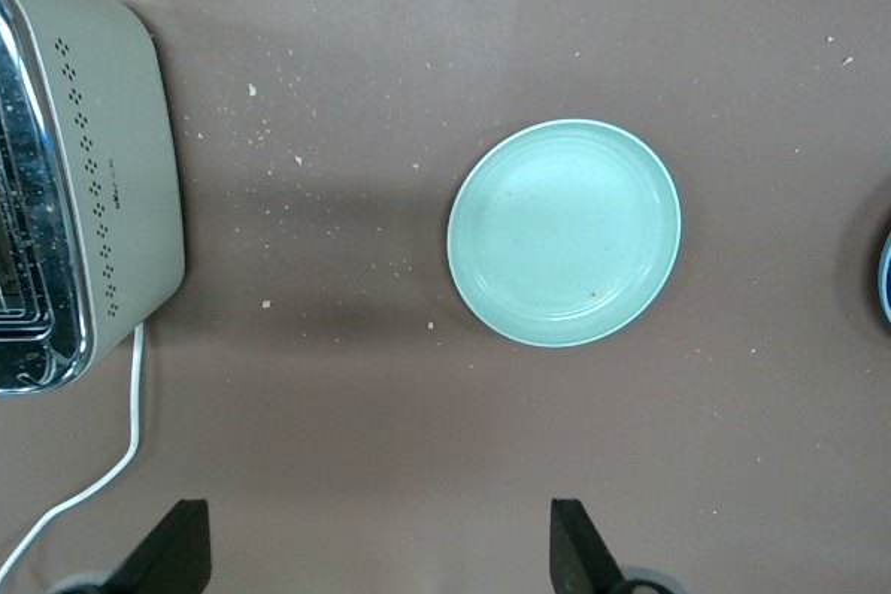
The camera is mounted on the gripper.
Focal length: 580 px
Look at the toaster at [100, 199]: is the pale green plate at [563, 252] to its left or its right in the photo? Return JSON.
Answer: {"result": "right"}
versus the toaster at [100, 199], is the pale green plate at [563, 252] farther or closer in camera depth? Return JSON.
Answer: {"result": "farther"}
